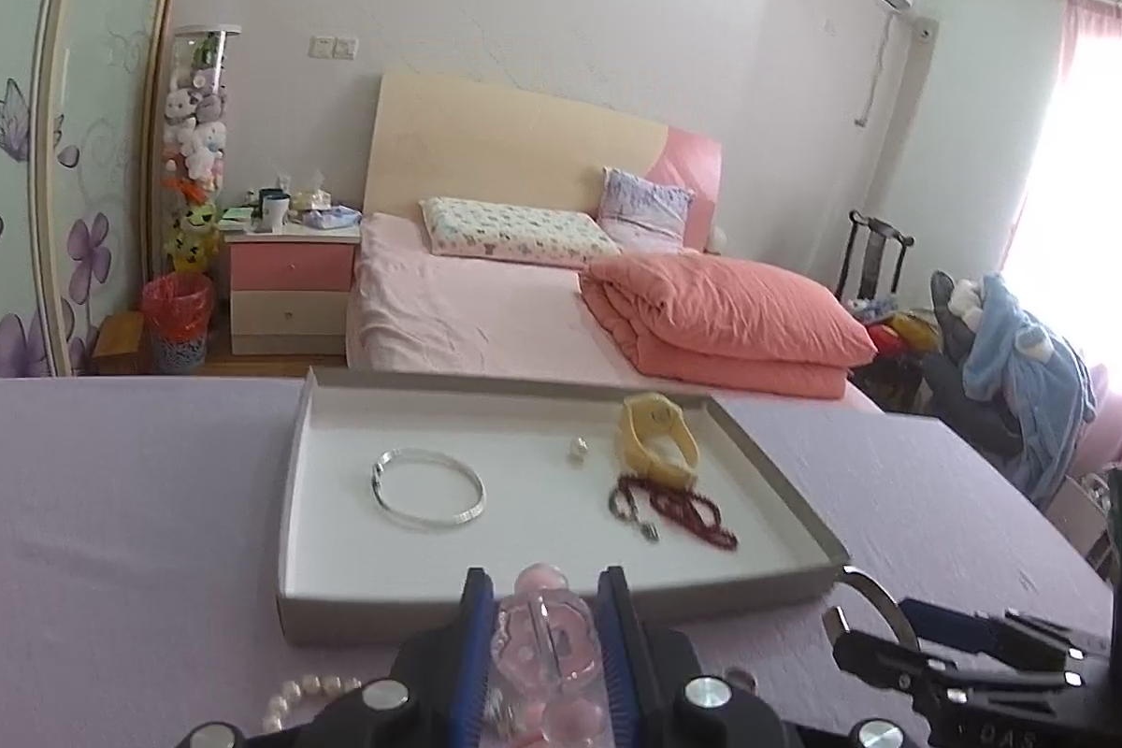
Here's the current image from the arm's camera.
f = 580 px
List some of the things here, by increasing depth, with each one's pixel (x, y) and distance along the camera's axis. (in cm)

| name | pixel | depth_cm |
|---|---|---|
| white pearl bracelet | [293, 694] | 20.9 |
| white tray | [348, 573] | 27.5 |
| yellow watch | [644, 418] | 43.4 |
| pink folded quilt | [699, 304] | 123.6 |
| pink folded quilt | [655, 357] | 129.5 |
| red trash can | [178, 307] | 151.2 |
| floral pillow | [454, 227] | 171.1 |
| pink nightstand | [290, 289] | 174.4 |
| floral pillow | [640, 214] | 212.5 |

